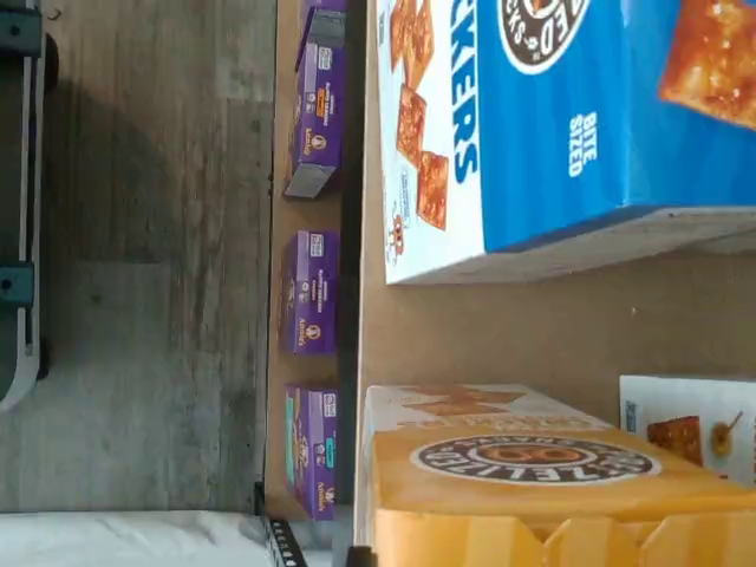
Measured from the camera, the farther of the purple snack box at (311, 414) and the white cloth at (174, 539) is the white cloth.
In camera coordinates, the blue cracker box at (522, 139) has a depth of 7.5 inches.
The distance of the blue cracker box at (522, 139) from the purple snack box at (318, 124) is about 25.5 inches.
